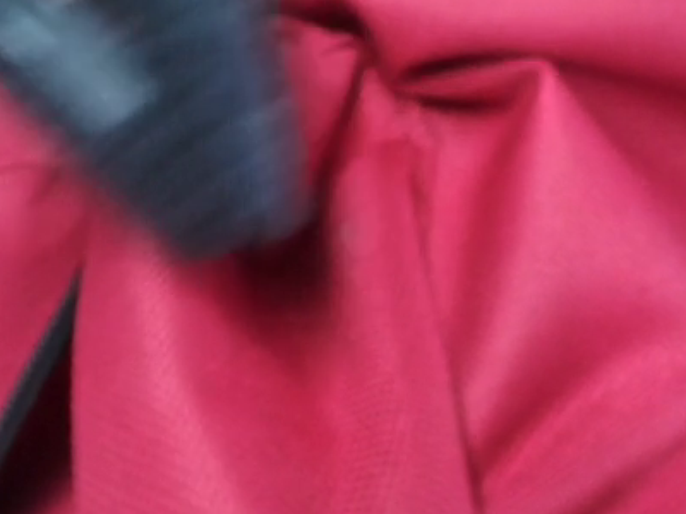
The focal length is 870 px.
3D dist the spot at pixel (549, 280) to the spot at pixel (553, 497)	1 in.
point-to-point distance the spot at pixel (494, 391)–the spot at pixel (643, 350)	1 in.
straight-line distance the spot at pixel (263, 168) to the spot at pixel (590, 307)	2 in.
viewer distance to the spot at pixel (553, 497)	4 in.
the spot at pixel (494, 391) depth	4 in.
